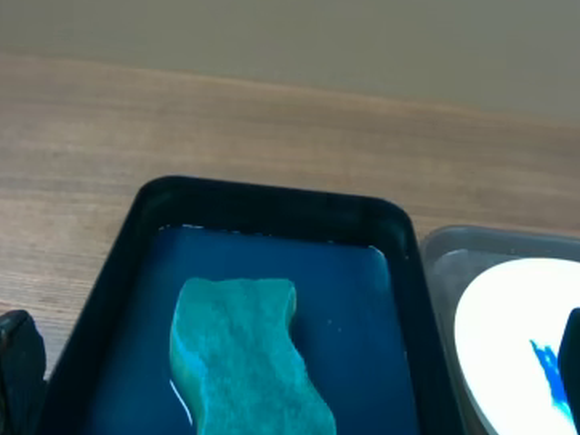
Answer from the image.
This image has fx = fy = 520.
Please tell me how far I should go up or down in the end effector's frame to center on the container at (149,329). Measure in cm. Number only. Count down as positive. 15.0
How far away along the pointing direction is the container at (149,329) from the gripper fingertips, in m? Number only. 0.153
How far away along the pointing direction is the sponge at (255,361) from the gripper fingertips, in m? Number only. 0.113
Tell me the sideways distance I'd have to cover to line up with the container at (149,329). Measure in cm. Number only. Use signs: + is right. -8.8
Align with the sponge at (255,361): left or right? left
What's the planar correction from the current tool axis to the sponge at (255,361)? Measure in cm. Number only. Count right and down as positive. -2.2, 13.1
